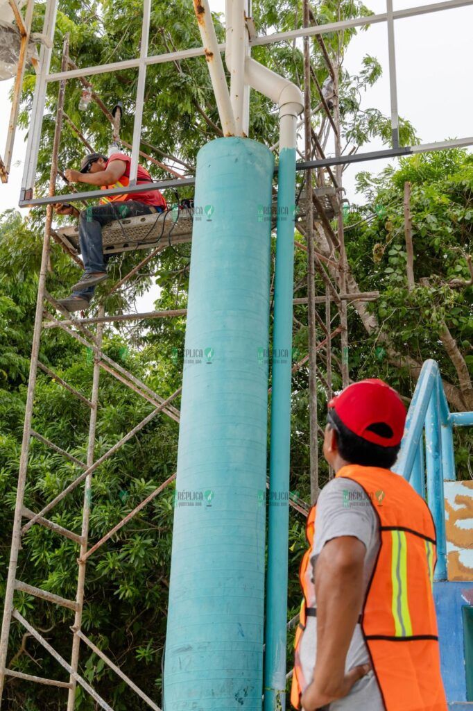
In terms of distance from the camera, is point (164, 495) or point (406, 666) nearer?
point (406, 666)

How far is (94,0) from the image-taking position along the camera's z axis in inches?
516

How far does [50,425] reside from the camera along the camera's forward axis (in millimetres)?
12430

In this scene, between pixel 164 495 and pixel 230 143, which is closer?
pixel 230 143

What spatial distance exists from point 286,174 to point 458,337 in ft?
23.6

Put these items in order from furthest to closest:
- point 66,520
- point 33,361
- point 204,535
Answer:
point 66,520, point 33,361, point 204,535

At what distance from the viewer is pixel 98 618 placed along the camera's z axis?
35.9ft

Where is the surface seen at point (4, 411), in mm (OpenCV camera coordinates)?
(-3539, 852, 13125)

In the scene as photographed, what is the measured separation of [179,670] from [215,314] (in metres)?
1.70

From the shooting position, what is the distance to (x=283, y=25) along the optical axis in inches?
510

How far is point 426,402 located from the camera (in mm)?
3609

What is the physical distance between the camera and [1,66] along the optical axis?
6297 millimetres

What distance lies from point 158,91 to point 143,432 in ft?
15.2

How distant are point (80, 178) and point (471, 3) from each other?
3.32 metres

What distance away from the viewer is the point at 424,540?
88.1 inches

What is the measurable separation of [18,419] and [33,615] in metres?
3.17

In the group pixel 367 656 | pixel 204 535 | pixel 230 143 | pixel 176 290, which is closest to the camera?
pixel 367 656

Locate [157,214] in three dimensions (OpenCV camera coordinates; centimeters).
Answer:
(-64, -113, 694)

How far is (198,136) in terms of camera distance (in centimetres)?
1181

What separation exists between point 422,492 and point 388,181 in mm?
10400

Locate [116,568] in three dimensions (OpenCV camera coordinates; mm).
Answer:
(-1479, 2613, 10578)

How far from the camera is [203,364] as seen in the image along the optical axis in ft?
14.0
